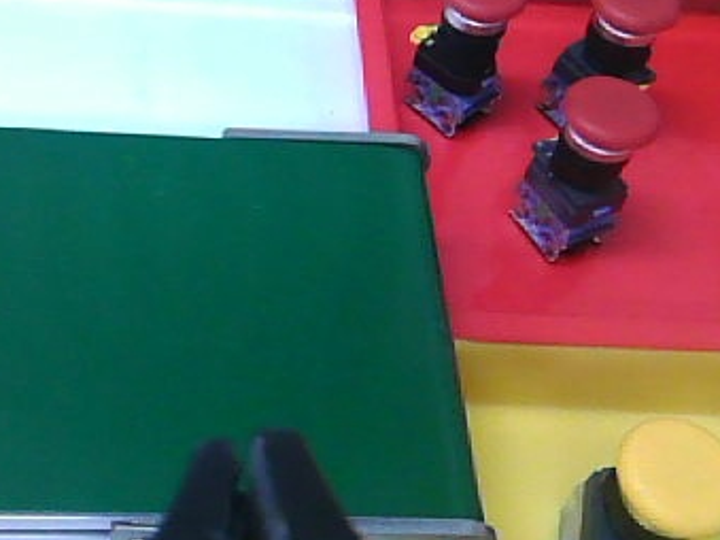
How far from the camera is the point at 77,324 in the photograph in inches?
13.06

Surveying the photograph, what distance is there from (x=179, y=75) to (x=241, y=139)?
0.421ft

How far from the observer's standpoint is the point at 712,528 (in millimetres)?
320

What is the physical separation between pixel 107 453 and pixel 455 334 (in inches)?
5.78

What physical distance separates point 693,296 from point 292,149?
19.2 centimetres

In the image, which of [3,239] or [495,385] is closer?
[3,239]

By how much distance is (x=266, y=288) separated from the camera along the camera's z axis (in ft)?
1.160

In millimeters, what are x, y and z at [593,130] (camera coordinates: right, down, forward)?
(88, -53, 411)

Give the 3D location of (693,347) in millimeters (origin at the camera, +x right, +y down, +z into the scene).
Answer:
(125, 29, 415)

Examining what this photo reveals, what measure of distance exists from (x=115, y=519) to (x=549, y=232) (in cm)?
23.6

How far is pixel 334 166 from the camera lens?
0.389m

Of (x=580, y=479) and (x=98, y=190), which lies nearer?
(x=98, y=190)

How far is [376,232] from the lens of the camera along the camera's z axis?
37.4 centimetres

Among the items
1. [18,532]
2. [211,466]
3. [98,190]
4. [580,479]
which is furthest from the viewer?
[580,479]

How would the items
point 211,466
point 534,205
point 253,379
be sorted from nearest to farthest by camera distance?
point 211,466
point 253,379
point 534,205

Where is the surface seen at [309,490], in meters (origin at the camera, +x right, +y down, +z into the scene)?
(-0.005, 0.021, 0.099)

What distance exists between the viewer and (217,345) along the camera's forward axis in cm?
33.7

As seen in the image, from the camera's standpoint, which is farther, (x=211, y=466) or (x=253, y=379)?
(x=253, y=379)

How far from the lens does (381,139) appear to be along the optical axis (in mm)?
398

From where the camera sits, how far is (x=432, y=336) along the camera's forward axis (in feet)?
1.160

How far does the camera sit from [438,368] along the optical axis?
34.6 centimetres

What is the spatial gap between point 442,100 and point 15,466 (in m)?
0.271
